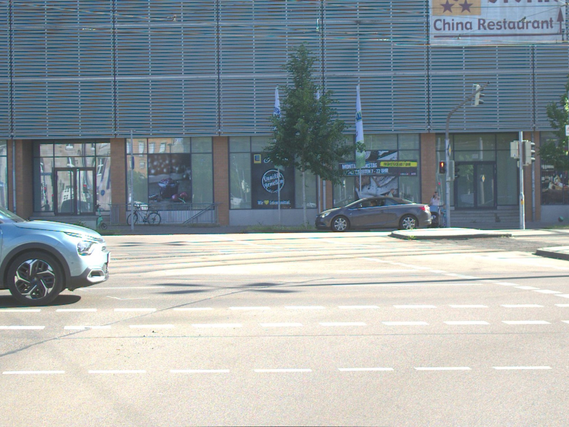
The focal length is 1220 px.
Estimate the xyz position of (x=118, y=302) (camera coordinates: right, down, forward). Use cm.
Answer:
(-217, 115, 1591)

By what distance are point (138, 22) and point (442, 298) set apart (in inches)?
1908

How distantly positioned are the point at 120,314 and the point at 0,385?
16.9 ft

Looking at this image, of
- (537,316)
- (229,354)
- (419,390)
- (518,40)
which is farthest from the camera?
(518,40)

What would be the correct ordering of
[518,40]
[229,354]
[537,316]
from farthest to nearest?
[518,40]
[537,316]
[229,354]

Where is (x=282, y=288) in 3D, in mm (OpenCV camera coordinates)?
(-29, 1106, 18061)

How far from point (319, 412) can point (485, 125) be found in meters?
54.7

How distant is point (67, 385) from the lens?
30.9 feet

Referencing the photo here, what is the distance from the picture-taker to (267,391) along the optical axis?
9.39 meters

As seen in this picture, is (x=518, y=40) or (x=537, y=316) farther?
(x=518, y=40)

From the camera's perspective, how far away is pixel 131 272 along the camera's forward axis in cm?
2148

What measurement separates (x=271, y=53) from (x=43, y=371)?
53075 millimetres

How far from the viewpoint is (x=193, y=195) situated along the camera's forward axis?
63.4m

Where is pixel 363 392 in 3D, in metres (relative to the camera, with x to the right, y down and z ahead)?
(0.60, 1.35, 9.28)

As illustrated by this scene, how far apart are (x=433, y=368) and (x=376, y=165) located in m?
52.7

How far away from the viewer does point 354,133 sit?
5445cm

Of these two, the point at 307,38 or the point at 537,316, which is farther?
the point at 307,38

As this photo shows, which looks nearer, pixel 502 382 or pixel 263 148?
pixel 502 382

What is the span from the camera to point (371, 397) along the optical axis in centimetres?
916

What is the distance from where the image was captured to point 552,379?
33.2 ft

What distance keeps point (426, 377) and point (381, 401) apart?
4.31 feet

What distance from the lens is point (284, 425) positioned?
802cm

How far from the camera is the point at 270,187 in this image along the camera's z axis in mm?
63152
